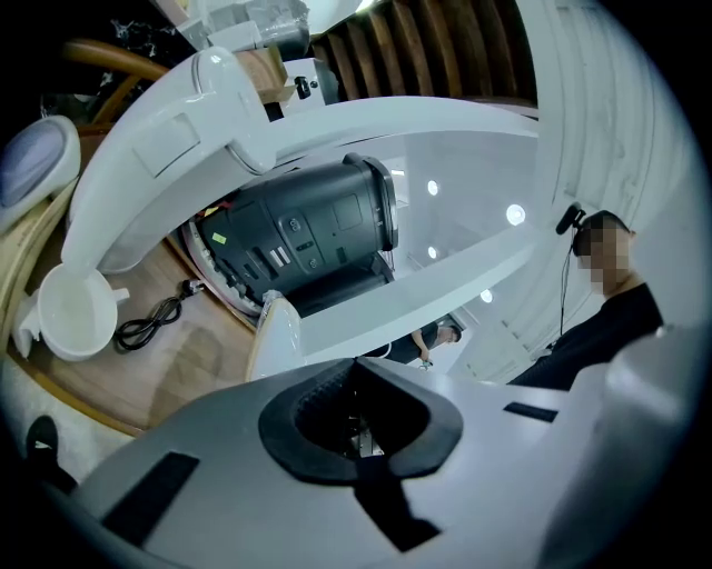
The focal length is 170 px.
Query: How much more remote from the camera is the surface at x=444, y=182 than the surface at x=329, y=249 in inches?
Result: roughly 67.8 in
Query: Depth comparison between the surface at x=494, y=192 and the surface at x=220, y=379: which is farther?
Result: the surface at x=494, y=192
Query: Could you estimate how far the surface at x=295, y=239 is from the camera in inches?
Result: roughly 29.5 in
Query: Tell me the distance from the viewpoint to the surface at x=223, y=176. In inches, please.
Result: roughly 4.0 in
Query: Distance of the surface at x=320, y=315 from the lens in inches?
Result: roughly 35.8 in
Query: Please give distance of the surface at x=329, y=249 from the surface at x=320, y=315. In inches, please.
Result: roughly 14.3 in
